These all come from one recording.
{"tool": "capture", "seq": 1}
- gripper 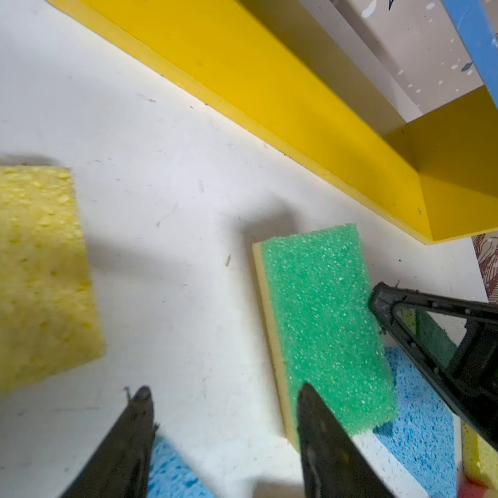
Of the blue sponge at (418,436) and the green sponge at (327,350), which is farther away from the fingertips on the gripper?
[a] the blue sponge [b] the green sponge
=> [a]
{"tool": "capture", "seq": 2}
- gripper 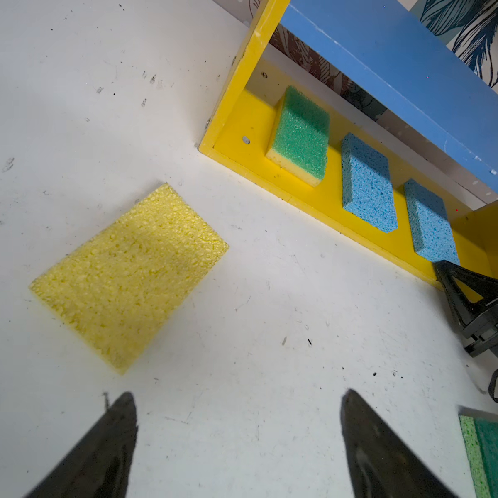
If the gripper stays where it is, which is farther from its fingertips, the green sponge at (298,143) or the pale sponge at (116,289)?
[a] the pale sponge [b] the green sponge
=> [b]
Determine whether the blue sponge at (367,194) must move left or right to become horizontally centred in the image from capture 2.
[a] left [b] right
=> [a]
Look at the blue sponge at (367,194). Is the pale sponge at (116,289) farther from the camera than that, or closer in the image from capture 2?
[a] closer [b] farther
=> [a]
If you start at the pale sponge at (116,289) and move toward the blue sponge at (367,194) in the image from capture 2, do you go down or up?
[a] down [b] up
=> [b]
